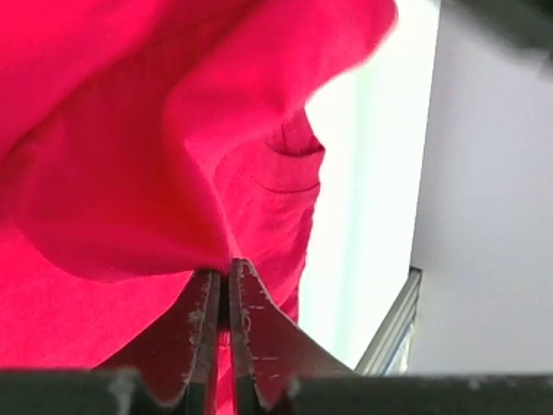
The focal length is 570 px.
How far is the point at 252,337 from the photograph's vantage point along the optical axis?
92 mm

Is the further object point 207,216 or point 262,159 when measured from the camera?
point 262,159

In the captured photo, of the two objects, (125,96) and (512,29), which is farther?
(512,29)

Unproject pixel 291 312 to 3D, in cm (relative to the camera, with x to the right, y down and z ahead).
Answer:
(0.9, 6.6, 36.3)

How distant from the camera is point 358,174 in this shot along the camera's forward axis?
442 mm

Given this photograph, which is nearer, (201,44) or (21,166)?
(21,166)

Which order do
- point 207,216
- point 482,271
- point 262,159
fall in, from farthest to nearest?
point 482,271 → point 262,159 → point 207,216

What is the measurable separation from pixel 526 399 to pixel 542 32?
0.695 feet

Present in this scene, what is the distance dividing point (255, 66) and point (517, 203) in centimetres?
53.7

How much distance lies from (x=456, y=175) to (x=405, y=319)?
0.200 m

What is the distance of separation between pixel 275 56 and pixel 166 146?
2.50 inches

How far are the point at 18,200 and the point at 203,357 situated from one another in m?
0.100

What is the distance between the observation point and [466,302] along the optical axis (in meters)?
0.762

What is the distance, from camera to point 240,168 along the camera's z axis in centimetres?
26.9

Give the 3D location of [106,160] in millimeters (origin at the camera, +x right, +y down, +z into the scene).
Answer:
(-52, -15, 168)

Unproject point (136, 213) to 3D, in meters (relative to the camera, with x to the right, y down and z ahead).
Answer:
(-0.040, 0.001, 0.157)

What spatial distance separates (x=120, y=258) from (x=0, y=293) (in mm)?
42

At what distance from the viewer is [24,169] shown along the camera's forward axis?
0.513ft

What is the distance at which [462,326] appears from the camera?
781 mm

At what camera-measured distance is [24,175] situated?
15.7cm

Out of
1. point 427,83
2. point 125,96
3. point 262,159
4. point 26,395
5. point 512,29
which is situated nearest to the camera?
point 26,395

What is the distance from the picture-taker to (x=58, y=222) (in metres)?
0.159

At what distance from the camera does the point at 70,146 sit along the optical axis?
16.6 centimetres
